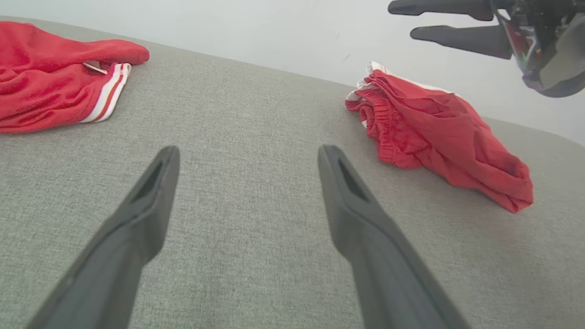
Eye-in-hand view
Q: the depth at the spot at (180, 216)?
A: 22.6 centimeters
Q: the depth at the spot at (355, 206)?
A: 8.5 centimeters
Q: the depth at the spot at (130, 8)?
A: 56.6 centimeters
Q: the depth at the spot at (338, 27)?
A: 65.3 centimeters
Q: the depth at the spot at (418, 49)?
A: 70.3 centimeters
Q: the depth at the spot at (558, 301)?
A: 29.4 centimeters
